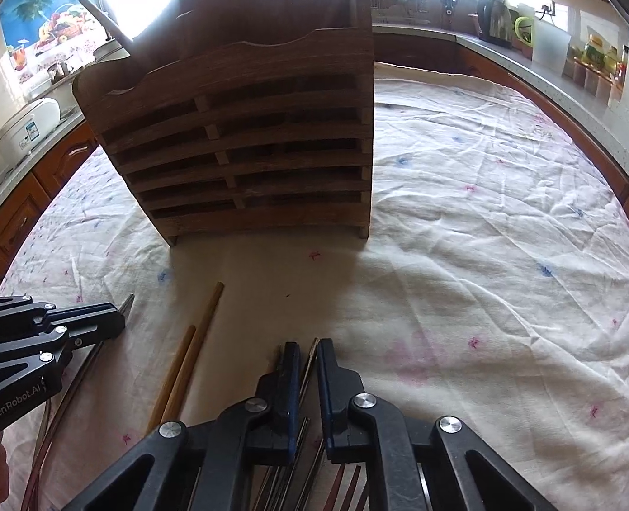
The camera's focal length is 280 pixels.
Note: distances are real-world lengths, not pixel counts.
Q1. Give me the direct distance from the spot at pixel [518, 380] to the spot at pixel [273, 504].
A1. Around 12.5 cm.

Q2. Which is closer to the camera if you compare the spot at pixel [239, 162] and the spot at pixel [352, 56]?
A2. The spot at pixel [352, 56].

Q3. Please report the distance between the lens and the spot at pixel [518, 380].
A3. Around 9.7 cm.

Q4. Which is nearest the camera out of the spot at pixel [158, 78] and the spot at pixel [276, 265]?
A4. The spot at pixel [158, 78].

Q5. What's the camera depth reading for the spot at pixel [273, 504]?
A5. Around 7.9 cm.

